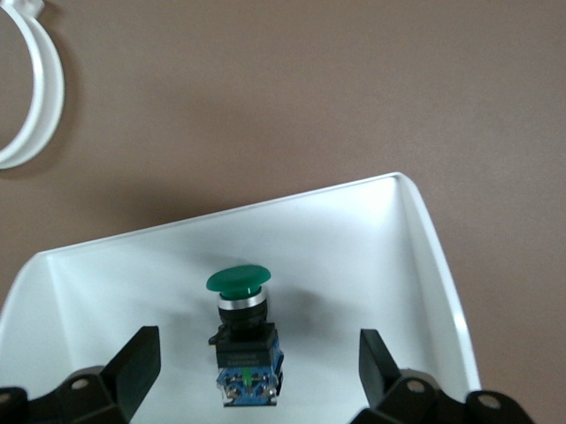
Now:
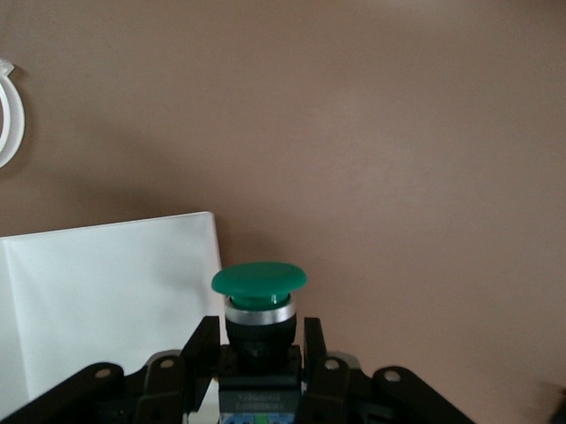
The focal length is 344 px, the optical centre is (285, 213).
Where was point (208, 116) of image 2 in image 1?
[343, 39]
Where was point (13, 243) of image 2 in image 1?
[58, 264]
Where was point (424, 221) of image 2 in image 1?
out of view
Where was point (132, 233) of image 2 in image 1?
[255, 232]
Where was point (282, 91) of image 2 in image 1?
out of view
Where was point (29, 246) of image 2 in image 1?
[83, 268]
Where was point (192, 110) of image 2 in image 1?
[316, 34]
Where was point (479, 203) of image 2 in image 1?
out of view
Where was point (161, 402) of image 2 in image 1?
on the gripper
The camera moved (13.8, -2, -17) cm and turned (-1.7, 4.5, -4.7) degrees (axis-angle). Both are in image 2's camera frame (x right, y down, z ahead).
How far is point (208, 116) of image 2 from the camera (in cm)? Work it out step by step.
Same point in image 1: (343, 39)
Lens distortion: small
Without the rotation = (343, 39) rotated by (1.7, -4.5, 4.7) degrees = (331, 32)
Disparity in x = 331 - 208 = 123 px
Pixels from centre = 331 - 285 = 46 px
Depth = (focal length * move right - pixels from centre * move ahead) / disparity = (344 * 13.8 - 46 * (-17)) / 123 = (4747.2 - (-782)) / 123 = 5529.2 / 123 = 45.0 cm
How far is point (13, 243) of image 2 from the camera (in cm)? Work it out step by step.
Same point in image 1: (58, 264)
Lens distortion: small
Without the rotation = (58, 264) rotated by (1.7, -4.5, 4.7) degrees = (15, 235)
Disparity in y = 235 - 243 = -8 px, too small to triangulate
Depth by eye ~ 39.2 cm
